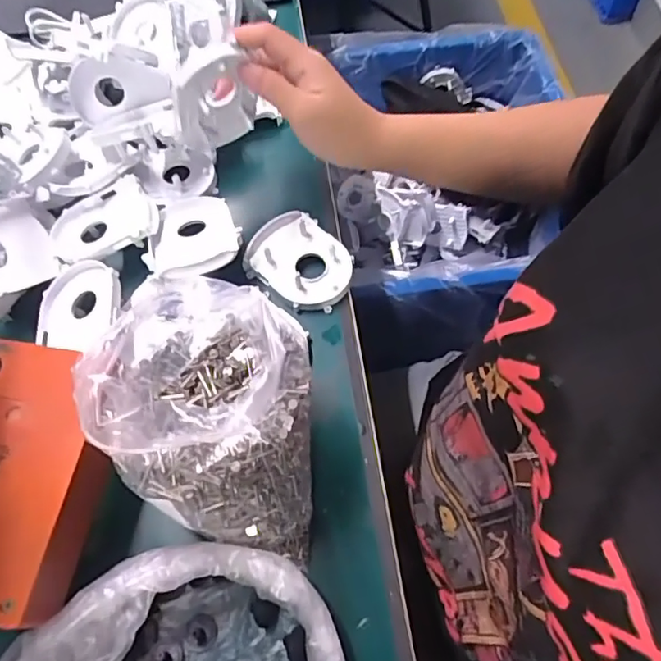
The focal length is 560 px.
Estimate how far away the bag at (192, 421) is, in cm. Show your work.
Endpoints: (202, 276), (202, 536)
Physical size ≈ 15.4 cm
Apparent size = 536 - 276 = 260 px
Depth = focal length * physical size / apparent size = 560 * 15.4 / 260 = 33.2 cm
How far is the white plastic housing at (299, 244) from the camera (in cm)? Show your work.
Endpoints: (256, 231), (347, 293)
Physical size ≈ 8.7 cm
Apparent size = sqrt((347 - 256)^2 + (293 - 231)^2) = 110 px
Depth = focal length * physical size / apparent size = 560 * 8.7 / 110 = 44.3 cm
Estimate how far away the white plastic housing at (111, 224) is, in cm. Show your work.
Endpoints: (55, 254), (153, 200)
Physical size ≈ 8.9 cm
Apparent size = sqrt((153 - 55)^2 + (254 - 200)^2) = 112 px
Depth = focal length * physical size / apparent size = 560 * 8.9 / 112 = 44.5 cm
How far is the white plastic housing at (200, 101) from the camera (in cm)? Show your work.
Endpoints: (214, 44), (214, 149)
Physical size ≈ 7.5 cm
Apparent size = 149 - 44 = 105 px
Depth = focal length * physical size / apparent size = 560 * 7.5 / 105 = 40.0 cm
